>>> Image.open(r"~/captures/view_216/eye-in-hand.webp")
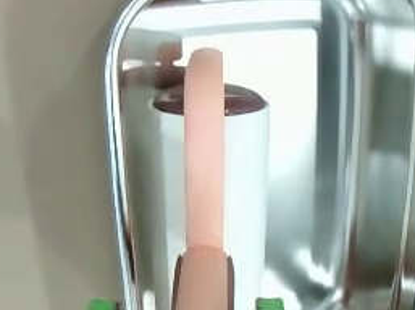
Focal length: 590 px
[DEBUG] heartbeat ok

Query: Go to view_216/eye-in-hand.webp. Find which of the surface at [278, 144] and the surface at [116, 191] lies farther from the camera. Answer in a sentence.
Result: Between the surface at [116, 191] and the surface at [278, 144], the one that lies farther from the camera is the surface at [278, 144].
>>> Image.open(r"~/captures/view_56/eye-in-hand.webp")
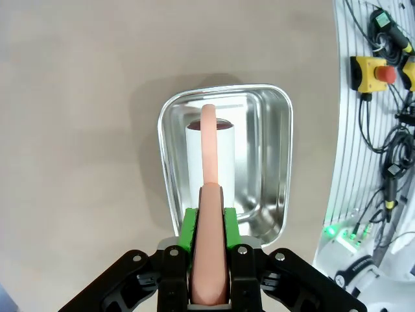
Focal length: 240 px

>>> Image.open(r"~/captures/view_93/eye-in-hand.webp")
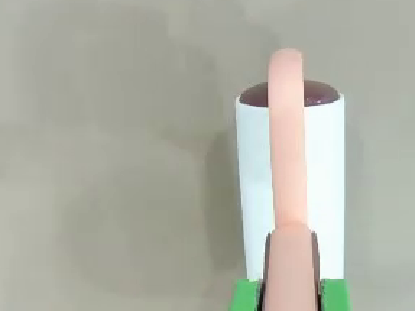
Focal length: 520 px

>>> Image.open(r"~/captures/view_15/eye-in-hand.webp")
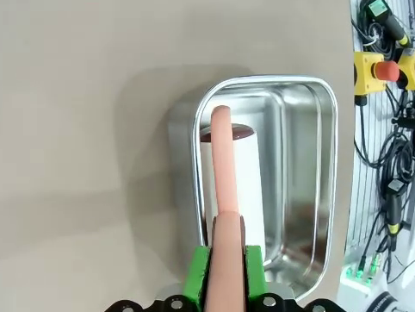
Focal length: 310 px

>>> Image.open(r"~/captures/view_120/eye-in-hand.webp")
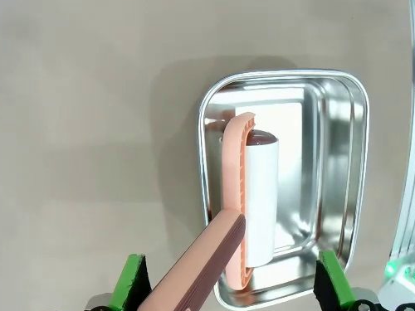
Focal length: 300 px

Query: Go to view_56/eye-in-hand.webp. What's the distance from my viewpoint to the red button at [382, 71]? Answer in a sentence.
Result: The red button at [382, 71] is at a depth of 14.2 inches.
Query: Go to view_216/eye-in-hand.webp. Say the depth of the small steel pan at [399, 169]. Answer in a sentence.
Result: Measured from the camera, the small steel pan at [399, 169] is 9.4 inches away.
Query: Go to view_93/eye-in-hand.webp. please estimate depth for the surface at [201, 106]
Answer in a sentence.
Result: The surface at [201, 106] lies at roughly 9.8 inches from the camera.
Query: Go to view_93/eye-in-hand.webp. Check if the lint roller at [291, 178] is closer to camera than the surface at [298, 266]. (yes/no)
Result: No.
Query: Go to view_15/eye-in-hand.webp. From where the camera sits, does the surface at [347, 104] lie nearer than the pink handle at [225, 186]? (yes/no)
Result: No.
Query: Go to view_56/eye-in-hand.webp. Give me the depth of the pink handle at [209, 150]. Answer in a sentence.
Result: Measured from the camera, the pink handle at [209, 150] is 6.5 inches away.
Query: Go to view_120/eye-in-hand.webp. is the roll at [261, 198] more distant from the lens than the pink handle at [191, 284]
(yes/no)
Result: Yes.
